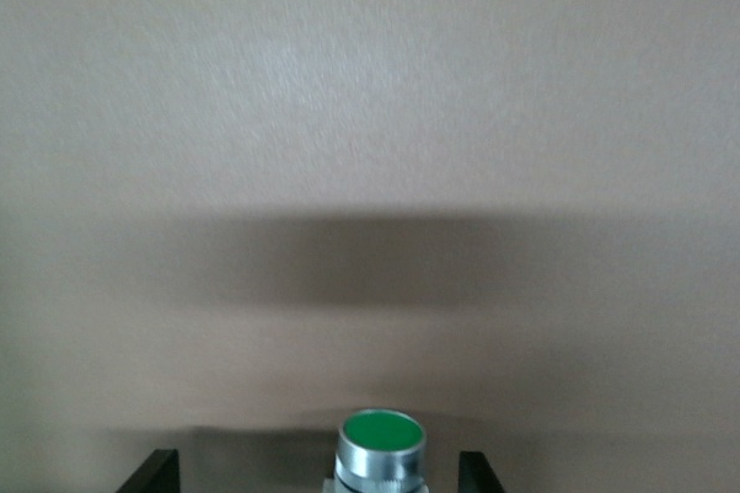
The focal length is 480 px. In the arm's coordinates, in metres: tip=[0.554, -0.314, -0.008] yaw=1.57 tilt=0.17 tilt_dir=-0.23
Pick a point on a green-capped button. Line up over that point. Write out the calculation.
Green-capped button: pixel (377, 473)
Spot straight below the gripper: (320, 462)
Gap right in the picture ≈ 0.019 m
Gap up in the picture ≈ 0.015 m (measured in the arm's xy plane; from this camera angle, the point appears below the landing spot)
Picture right, in the arm's axes = (cos(yaw), sin(yaw)) = (cos(1.57), sin(1.57)) = (0.001, 1.000)
Picture up, in the arm's axes = (-sin(yaw), cos(yaw)) = (-1.000, 0.001)
Move = gap right × picture right + gap up × picture up = 0.019 × (0.001, 1.000) + 0.015 × (-1.000, 0.001) = (-0.015, 0.019) m
Target = tip + move = (0.554, -0.314) + (-0.015, 0.019) = (0.539, -0.295) m
Length of the move = √((-0.015)² + 0.019²) = 0.024 m
Lined up to begin with (within 0.02 m)? 0.024 ≥ 0.02, so no
